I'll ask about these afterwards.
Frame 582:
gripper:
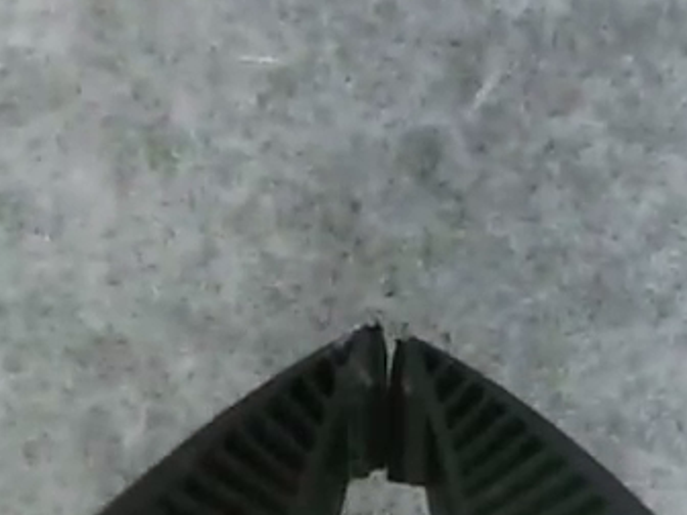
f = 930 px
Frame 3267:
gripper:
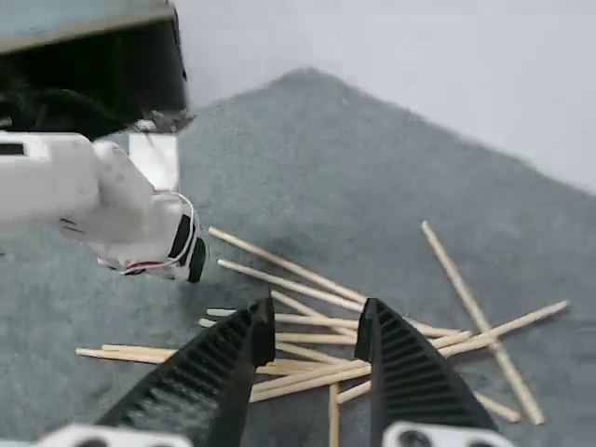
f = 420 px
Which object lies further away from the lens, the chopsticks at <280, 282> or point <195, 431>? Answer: The chopsticks at <280, 282>.
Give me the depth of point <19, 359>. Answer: Roughly 13.8 in.
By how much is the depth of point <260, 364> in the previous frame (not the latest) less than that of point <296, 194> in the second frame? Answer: 13.5 in.
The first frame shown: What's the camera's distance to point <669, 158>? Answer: Roughly 5.5 in.
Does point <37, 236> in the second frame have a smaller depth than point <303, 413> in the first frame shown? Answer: No.
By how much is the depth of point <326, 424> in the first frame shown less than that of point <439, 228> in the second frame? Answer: 12.3 in.
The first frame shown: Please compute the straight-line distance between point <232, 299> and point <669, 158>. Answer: Roughly 2.8 in.
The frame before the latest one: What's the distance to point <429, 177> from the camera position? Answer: Roughly 5.5 in.
